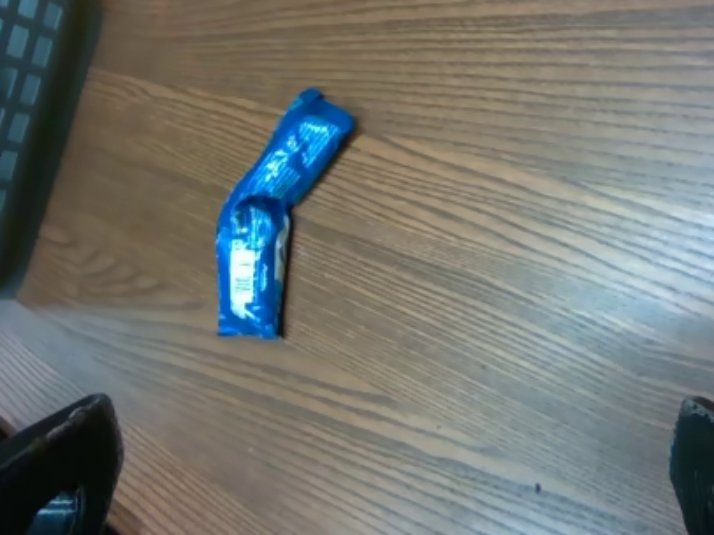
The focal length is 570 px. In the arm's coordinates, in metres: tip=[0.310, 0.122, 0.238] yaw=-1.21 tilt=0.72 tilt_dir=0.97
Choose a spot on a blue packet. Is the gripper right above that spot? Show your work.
Blue packet: at (317, 124)
Spot straight below the gripper: (593, 339)
Error right in the image ≈ -0.173 m
Error up in the image ≈ 0.140 m
Image right, in the arm's axes = (cos(yaw), sin(yaw)) = (cos(-1.21), sin(-1.21)) = (0.353, -0.936)
Image up, in the arm's axes = (-sin(yaw), cos(yaw)) = (0.936, 0.353)
Move = error right · image right + error up · image up = -0.173 · (0.353, -0.936) + 0.140 · (0.936, 0.353) = (0.070, 0.211) m
Goal = tip + move = (0.310, 0.122) + (0.070, 0.211) = (0.380, 0.333) m
Distance to move = √(0.070² + 0.211²) = 0.222 m
Lined up (within 0.02 m)? 0.222 ≥ 0.02, so no
